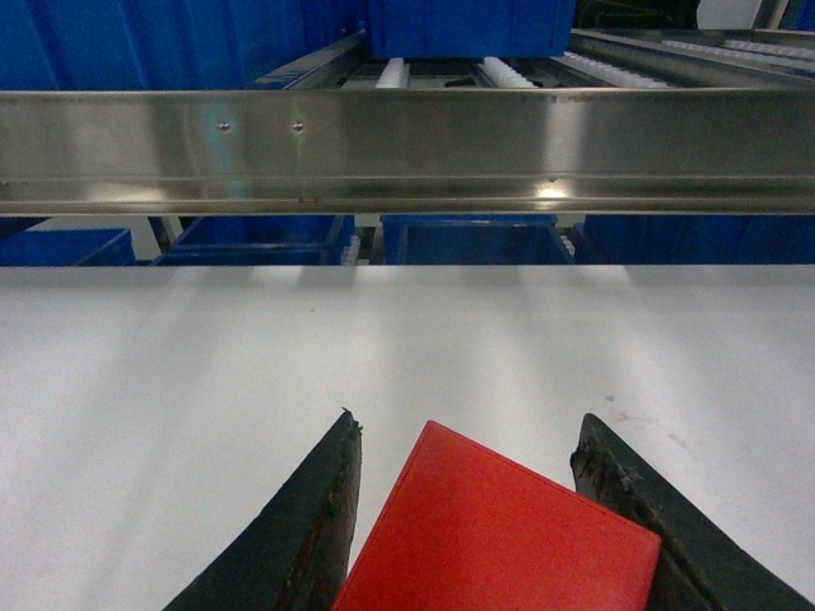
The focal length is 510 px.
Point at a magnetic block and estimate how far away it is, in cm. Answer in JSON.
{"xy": [706, 573], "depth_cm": 6.2}
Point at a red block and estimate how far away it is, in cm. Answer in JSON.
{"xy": [474, 531], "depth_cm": 6.7}
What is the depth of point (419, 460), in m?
0.08
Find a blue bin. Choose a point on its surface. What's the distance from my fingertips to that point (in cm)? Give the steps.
Where the fingertips would meet: pixel (464, 434), depth ≈ 10.1 cm
Blue bin: pixel (425, 28), depth ≈ 80.1 cm
Forward = object depth − fingertip depth = 80.1 − 10.1 = 70.0 cm
Right of the fingertips ≈ 0.2 cm
Down from the fingertips ≈ -48.0 cm
Distance = √(forward² + right² + down²) = √(70.0² + 0.2² + (-48.0)²) = 84.9 cm
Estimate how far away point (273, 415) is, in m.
0.38
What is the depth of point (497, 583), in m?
0.06
